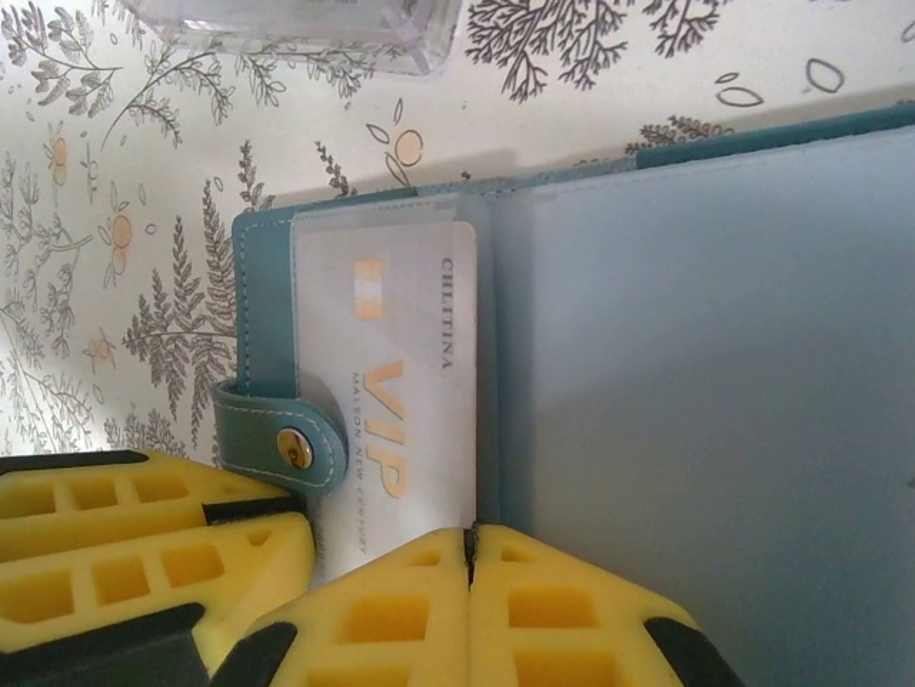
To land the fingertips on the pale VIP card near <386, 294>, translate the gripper 0.6 inches left, 1.4 inches up and 1.1 inches forward.
